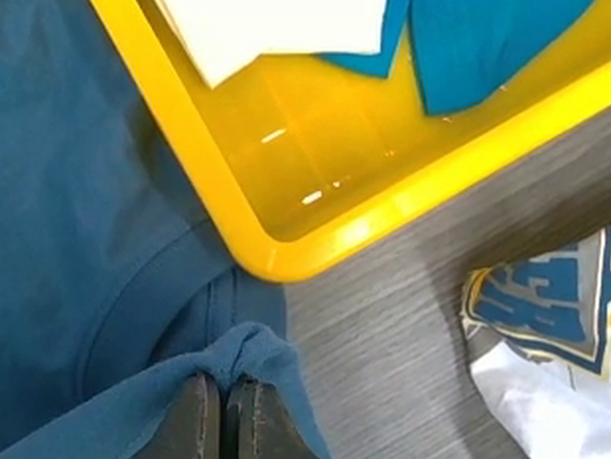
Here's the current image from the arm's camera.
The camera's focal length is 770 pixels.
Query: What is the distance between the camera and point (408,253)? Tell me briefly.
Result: The z-distance from the camera to point (408,253) is 30.2 centimeters.
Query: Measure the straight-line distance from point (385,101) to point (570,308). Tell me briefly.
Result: A straight line from point (385,101) to point (570,308) would be 10.8 centimeters long.
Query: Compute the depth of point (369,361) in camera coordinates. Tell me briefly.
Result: Relative to the camera, point (369,361) sits at a depth of 29.7 centimeters.
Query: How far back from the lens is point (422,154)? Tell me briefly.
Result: In camera coordinates, point (422,154) has a depth of 29.0 centimeters.
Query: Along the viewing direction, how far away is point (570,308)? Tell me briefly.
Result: The range from the camera to point (570,308) is 24.2 centimeters.
